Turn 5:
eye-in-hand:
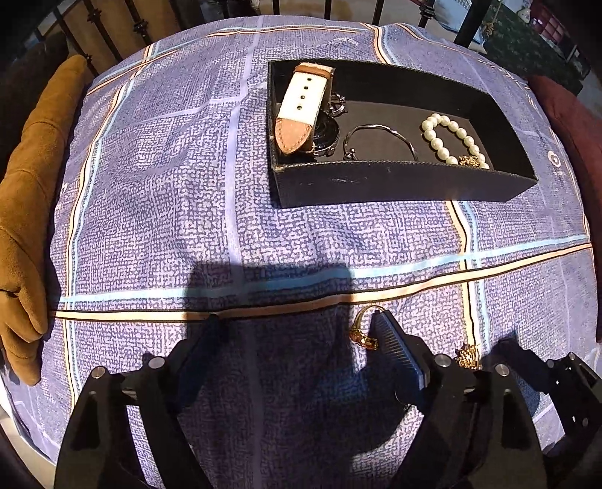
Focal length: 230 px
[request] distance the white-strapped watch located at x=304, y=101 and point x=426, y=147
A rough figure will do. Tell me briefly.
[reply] About 112 millimeters, straight-line.
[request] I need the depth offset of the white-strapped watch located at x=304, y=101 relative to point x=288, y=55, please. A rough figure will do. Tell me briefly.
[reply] Just about -74 millimeters.
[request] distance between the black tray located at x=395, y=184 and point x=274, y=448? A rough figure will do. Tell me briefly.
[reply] Roughly 161 millimeters in a straight line.
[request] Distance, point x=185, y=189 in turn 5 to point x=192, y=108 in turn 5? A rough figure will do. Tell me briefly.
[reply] approx 86 millimeters
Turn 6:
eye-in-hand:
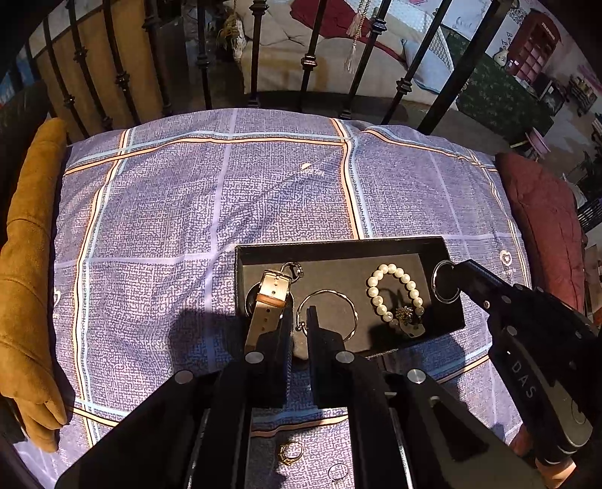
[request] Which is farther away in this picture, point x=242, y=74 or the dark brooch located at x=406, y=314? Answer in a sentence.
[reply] Point x=242, y=74 is the farther one.
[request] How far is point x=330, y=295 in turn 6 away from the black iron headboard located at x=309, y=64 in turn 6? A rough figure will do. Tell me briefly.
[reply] 455 millimeters
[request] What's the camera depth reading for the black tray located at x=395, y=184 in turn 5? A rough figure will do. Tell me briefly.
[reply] Roughly 114 millimeters from the viewpoint.
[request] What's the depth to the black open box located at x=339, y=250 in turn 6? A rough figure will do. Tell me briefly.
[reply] 198 millimeters or so.
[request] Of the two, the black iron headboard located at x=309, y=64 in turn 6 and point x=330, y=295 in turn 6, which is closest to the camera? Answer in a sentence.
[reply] The nearer one is point x=330, y=295 in turn 6.
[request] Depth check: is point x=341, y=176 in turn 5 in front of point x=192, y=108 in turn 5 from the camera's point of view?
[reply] Yes
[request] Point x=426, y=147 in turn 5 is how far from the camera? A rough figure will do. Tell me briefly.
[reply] Approximately 146 millimeters.
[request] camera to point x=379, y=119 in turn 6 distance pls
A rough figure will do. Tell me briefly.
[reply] About 1142 millimeters from the camera.
